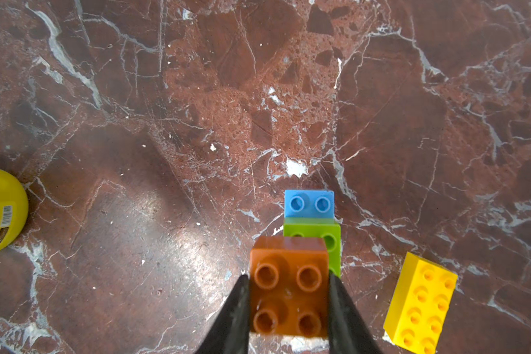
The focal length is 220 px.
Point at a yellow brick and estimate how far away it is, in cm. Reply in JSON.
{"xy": [425, 288], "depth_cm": 17.3}
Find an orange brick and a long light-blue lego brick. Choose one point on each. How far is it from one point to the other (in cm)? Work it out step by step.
Orange brick: at (288, 269), depth ≈ 8.8 cm
Long light-blue lego brick: at (306, 203), depth ≈ 13.9 cm
Offset across the image ≈ 1.8 cm
Depth offset = 13.9 - 8.8 = 5.1 cm
Total distance = √(offset across the image² + depth offset²) = √(1.8² + 5.1²) = 5.4 cm
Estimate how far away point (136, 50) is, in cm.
21.3
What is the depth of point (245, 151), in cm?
20.4
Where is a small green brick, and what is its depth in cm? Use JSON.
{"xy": [326, 231], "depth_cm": 12.2}
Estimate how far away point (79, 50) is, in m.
0.21
